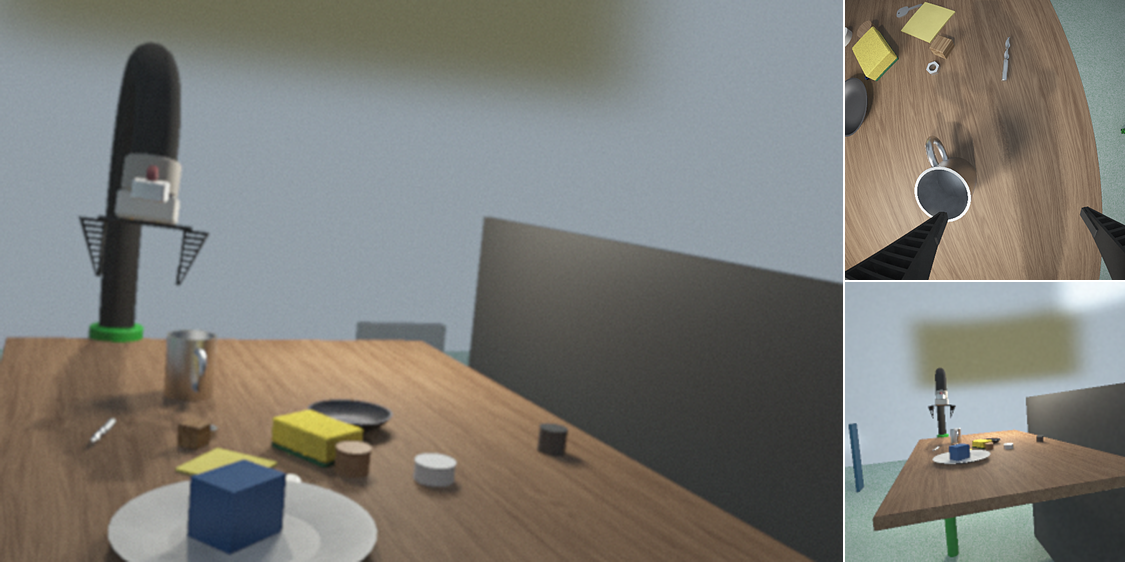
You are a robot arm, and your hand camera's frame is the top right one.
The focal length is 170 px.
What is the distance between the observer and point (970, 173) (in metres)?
0.225

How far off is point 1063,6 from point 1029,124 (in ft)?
5.238

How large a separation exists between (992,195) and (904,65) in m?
0.268

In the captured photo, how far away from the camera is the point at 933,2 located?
0.261m

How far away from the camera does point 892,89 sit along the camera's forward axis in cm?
26.8

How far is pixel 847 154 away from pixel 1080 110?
44.7cm

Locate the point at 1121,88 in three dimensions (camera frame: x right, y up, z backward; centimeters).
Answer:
(117.6, 45.7, -113.2)

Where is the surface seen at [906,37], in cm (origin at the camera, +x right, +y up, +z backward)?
(-15.1, 19.0, -26.5)

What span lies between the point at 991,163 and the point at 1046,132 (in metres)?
0.098

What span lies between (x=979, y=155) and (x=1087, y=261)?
0.328 metres

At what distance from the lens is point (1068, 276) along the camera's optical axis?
26.6 cm

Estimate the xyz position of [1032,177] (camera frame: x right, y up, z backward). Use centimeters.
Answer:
(7.5, -5.9, -26.3)

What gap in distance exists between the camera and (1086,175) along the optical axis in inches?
10.19

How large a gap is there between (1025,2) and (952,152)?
0.308 metres

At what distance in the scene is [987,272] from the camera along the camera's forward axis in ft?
0.892

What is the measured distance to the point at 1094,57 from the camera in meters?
1.136

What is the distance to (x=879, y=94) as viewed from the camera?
10.62 inches

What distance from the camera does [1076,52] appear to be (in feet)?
3.750
